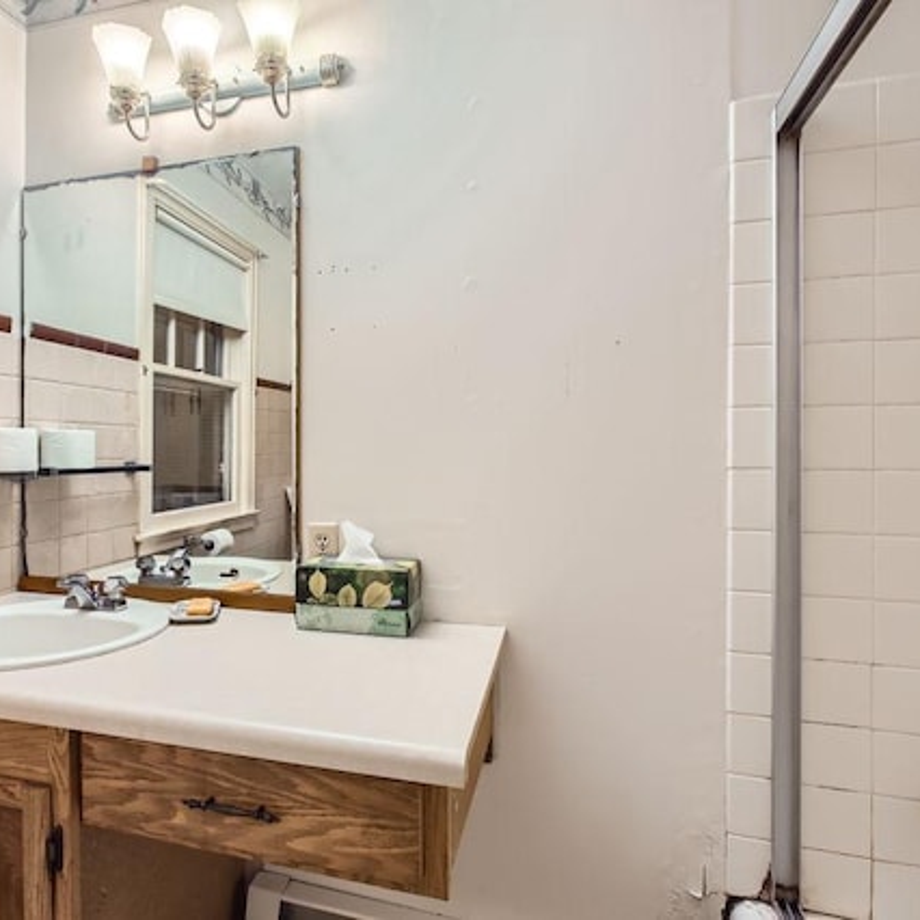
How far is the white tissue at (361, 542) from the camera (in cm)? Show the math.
Edges: (336, 558), (380, 558)
Real span ≈ 9.3 cm
Span in the image = 380 − 336 = 44 px
Focal length ≈ 630 px
Depth = focal length × real span ÷ span in the image = 630 × 9.3 ÷ 44 = 133.2 cm
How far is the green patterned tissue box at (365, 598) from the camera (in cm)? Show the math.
Edges: (295, 597), (421, 597)
Real span ≈ 24.6 cm
Span in the image = 421 − 295 = 126 px
Depth = focal length × real span ÷ span in the image = 630 × 24.6 ÷ 126 = 123.0 cm
